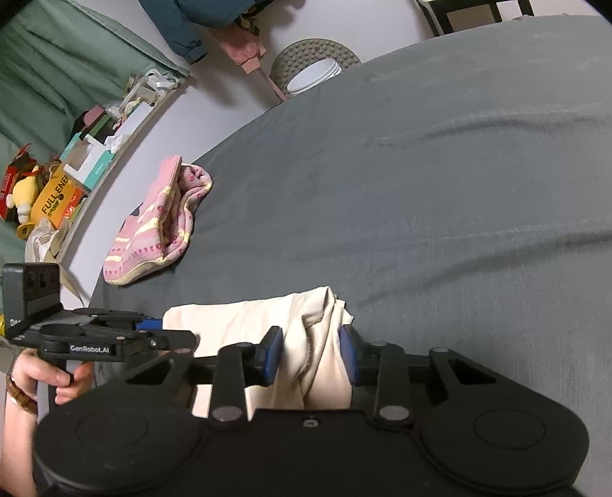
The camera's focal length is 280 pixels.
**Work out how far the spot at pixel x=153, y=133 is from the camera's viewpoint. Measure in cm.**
85.6 cm.

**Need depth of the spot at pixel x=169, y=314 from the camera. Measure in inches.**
10.1 in.

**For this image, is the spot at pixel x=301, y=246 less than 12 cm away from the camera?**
No.

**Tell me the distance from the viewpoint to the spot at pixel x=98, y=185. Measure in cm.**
66.6 cm.

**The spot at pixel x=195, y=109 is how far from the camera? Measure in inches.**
40.3 in.

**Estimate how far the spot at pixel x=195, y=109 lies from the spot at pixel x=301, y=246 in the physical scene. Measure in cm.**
115.7 cm.

